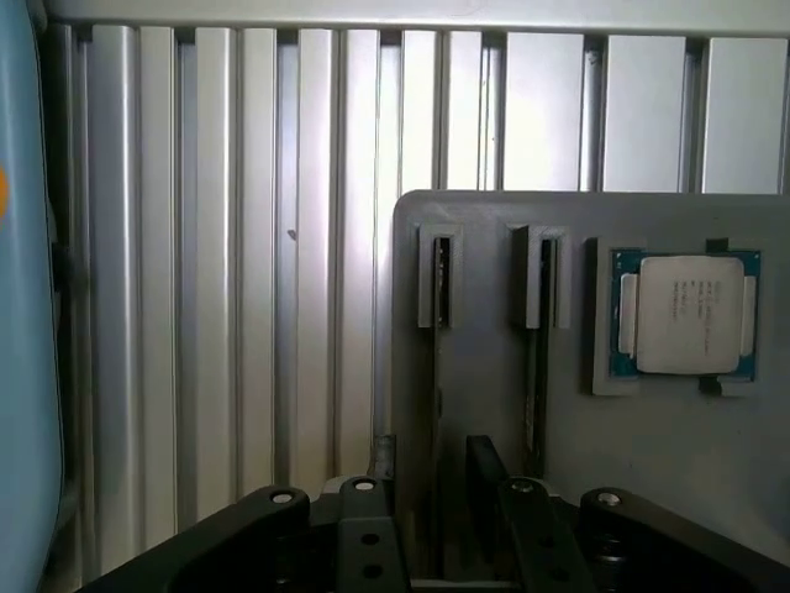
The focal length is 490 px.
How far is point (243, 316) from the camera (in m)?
0.195
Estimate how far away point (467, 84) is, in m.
0.189
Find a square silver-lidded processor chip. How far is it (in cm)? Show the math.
Location: (689, 293)
Opposite edges: (687, 373), (692, 256)
Span in pixels = sqrt((692 - 687)^2 + (373 - 256)^2) = 117 px
True span ≈ 4.2 cm
Depth = focal length * true span / span in pixels = 490 * 4.2 / 117 = 17.6 cm
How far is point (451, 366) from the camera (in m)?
0.186
